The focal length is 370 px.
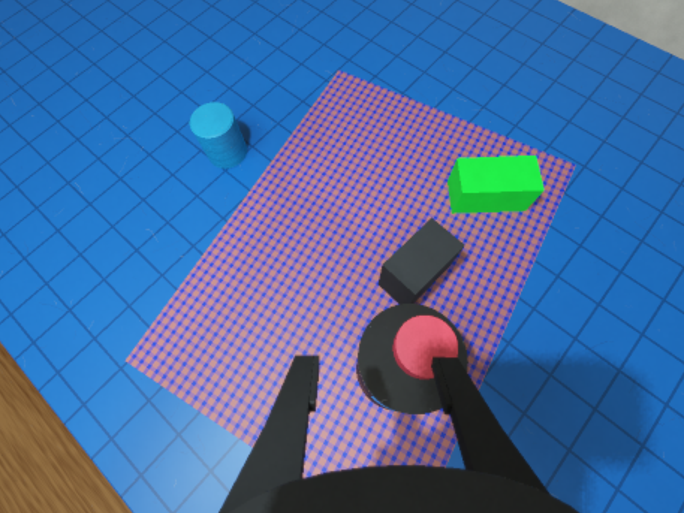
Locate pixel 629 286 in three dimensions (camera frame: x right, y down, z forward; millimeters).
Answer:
(260, 28, 341)

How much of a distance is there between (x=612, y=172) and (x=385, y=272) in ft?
0.884

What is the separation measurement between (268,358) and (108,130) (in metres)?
0.323

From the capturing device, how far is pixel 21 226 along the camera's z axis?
15.01 inches

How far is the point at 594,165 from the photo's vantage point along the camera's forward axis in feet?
1.277

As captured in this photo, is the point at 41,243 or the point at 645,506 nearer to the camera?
the point at 645,506

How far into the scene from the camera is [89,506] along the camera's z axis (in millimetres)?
830

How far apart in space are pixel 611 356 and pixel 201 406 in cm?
35.1

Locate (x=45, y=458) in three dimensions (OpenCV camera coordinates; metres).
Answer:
(-0.713, 0.490, 0.869)

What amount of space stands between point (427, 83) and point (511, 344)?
301 millimetres

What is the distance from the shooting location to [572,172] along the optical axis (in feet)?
1.267

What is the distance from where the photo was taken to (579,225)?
365 millimetres

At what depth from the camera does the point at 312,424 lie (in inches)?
11.98

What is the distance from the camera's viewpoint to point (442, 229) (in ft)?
1.009

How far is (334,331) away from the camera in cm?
33.2
